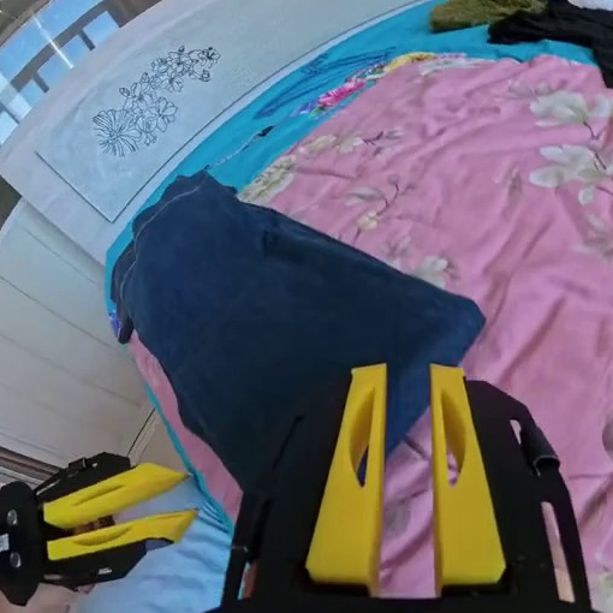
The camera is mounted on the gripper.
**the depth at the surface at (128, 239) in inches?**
Estimated at 37.1 in.

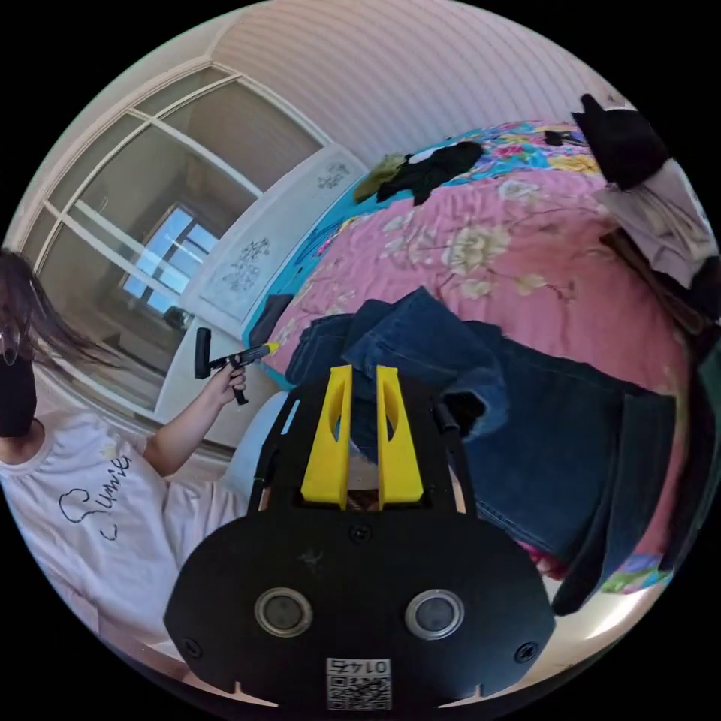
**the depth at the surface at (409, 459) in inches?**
Estimated at 2.7 in.

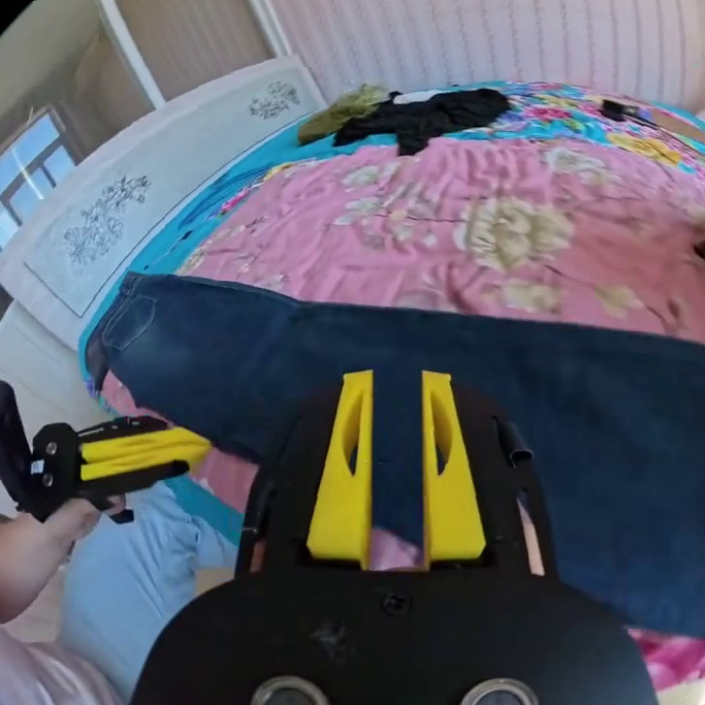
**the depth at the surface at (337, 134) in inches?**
Estimated at 35.9 in.

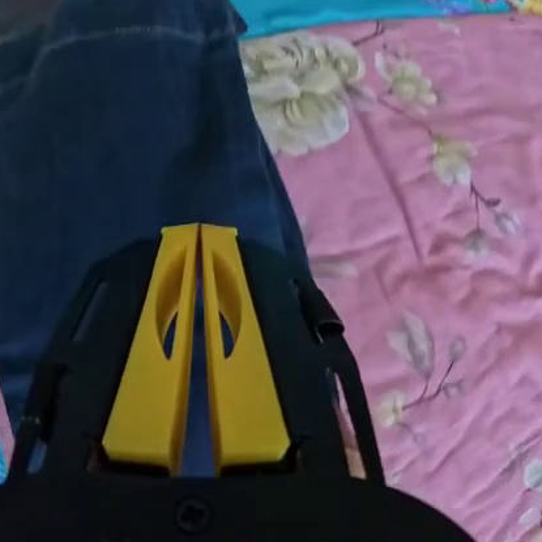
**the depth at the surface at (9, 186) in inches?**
Estimated at 9.5 in.

